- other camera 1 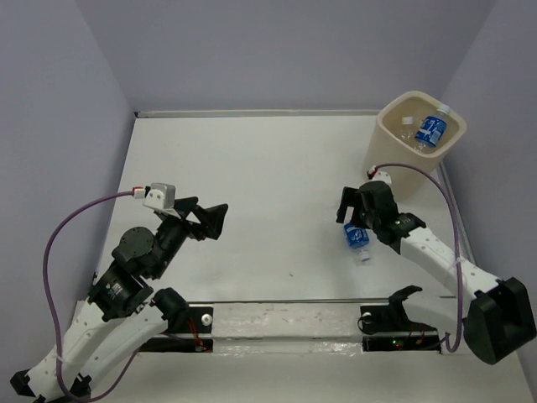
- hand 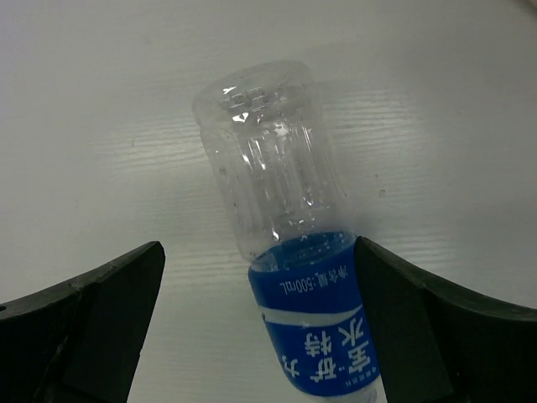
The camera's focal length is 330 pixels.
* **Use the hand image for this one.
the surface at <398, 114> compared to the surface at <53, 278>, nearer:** The surface at <398, 114>.
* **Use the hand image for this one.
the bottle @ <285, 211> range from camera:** 8 in.
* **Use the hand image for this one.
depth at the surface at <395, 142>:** 8 in.
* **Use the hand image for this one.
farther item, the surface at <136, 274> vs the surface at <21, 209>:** The surface at <21, 209>.
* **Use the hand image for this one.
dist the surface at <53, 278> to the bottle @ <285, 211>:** 7 in.
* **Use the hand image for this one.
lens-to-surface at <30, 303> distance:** 3 in.
